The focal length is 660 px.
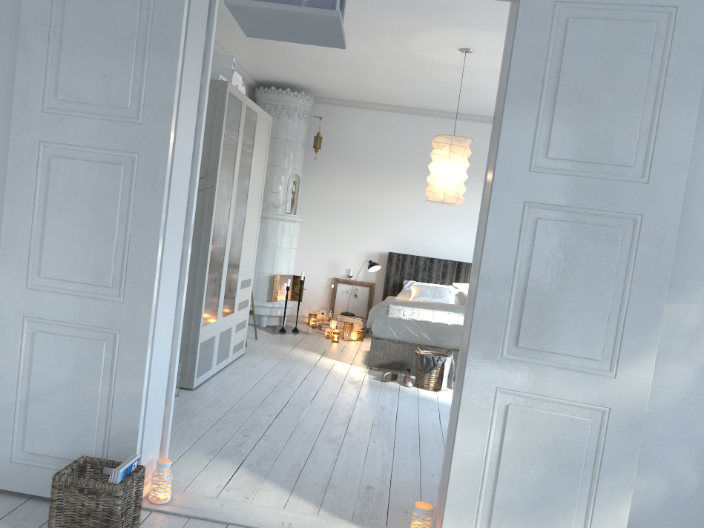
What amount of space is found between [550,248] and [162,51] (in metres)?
1.68

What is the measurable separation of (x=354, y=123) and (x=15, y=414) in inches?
241

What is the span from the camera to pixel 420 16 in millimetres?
4649

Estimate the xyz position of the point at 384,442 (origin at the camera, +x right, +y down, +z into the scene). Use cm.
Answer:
(20, 111, 408)

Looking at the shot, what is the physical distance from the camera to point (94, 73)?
262 cm

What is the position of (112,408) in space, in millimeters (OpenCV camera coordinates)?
(-984, 592, 2685)

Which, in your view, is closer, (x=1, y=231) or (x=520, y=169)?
(x=520, y=169)

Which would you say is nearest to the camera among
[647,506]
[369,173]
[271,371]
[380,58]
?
[647,506]

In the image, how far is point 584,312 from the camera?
2438mm

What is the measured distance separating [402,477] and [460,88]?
4.38m

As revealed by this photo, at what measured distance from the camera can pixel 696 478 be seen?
2.56 meters

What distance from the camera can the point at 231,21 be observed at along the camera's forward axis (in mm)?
5377

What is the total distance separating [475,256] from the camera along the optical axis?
2860 mm

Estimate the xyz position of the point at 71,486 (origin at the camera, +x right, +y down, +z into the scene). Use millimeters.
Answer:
(-1033, 821, 2401)

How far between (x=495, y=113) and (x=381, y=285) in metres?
5.49

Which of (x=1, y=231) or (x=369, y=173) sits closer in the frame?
(x=1, y=231)

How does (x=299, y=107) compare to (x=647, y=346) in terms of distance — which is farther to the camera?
(x=299, y=107)

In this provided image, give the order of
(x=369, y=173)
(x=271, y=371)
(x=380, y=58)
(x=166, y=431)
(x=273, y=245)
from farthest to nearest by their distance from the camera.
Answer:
(x=369, y=173), (x=273, y=245), (x=380, y=58), (x=271, y=371), (x=166, y=431)

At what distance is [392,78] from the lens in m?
6.63

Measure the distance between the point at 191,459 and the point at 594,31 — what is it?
272 centimetres

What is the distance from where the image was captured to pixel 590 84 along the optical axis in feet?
7.92

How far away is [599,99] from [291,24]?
1467mm

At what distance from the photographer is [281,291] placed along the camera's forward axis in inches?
309
